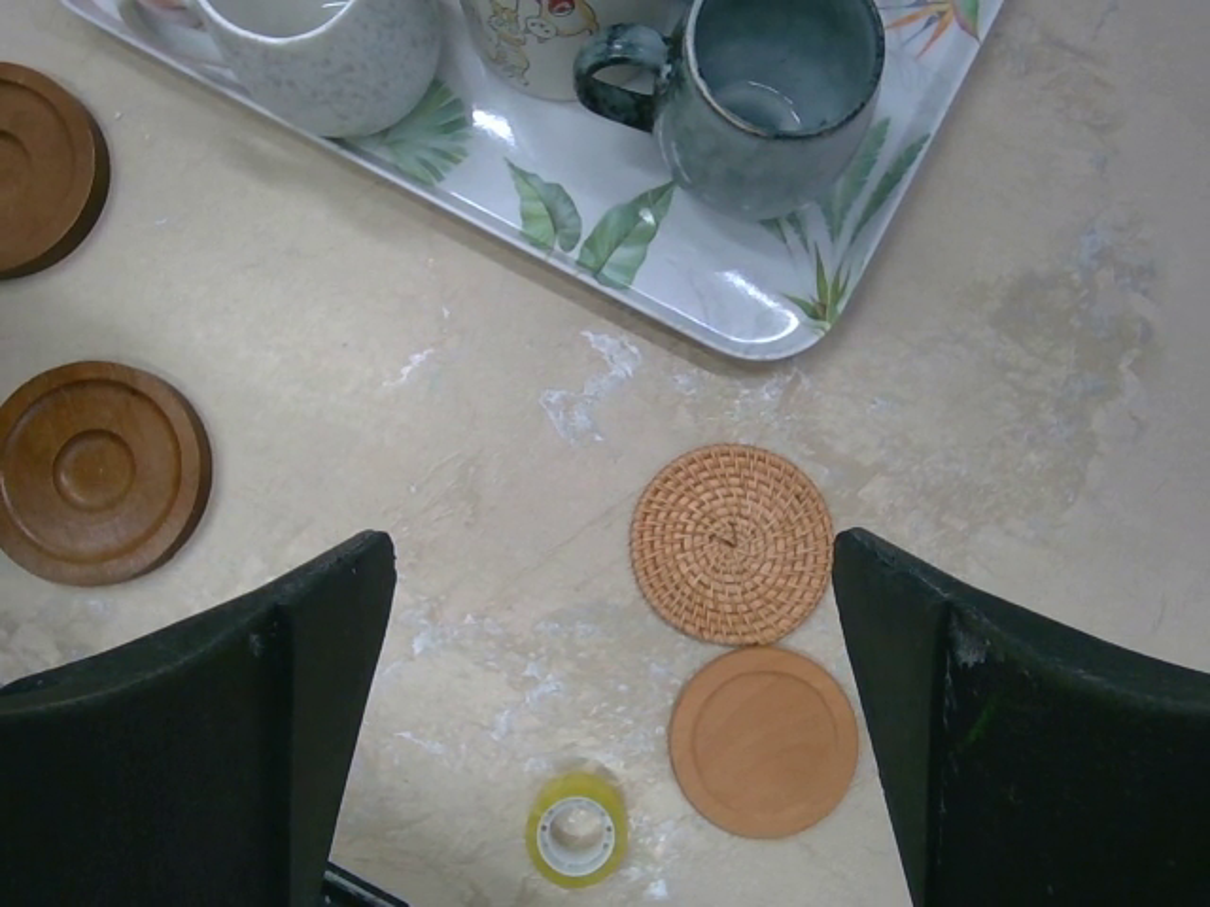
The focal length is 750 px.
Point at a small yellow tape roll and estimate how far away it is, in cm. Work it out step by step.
Position in the image: (581, 794)
Edges: (526, 830), (626, 830)
Size in the image = 626 - 526 = 100 px
Real size ~ 4.7 cm
Depth = focal length * real size / size in the image = 750 * 4.7 / 100 = 35.2 cm
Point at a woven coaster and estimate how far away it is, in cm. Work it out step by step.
Position in the image: (732, 528)
Edges: (730, 444), (730, 643)
Size in the image = 643 - 444 = 199 px
Real size ~ 9.7 cm
Depth = focal length * real size / size in the image = 750 * 9.7 / 199 = 36.6 cm
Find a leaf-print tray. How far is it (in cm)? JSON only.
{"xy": [553, 178], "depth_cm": 37.4}
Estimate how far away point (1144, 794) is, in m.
0.062
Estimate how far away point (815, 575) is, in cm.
36.2
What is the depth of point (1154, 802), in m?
0.061
